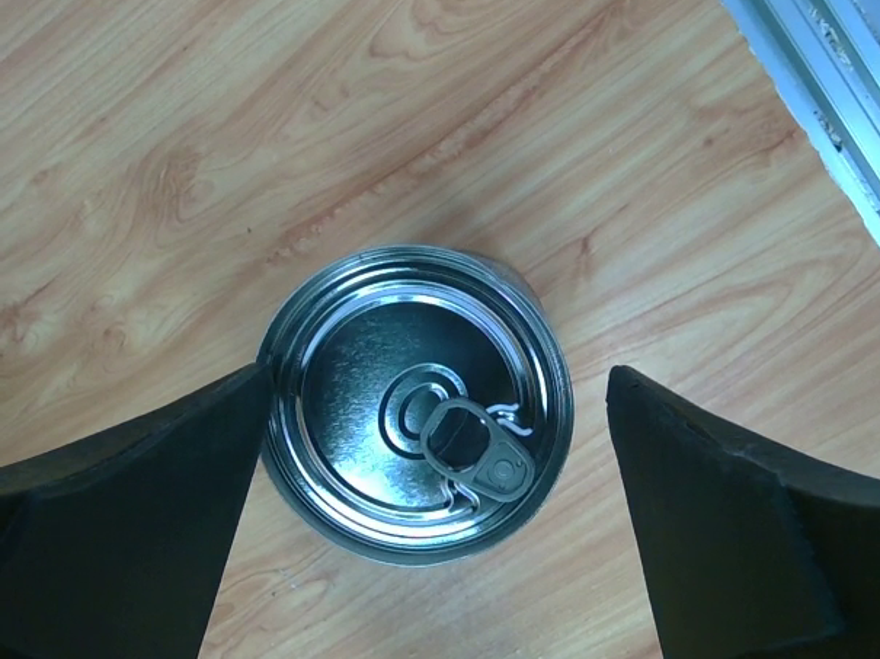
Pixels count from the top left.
The gap from the gripper tips to the can at column 418, row 440 is around 0.016 meters.
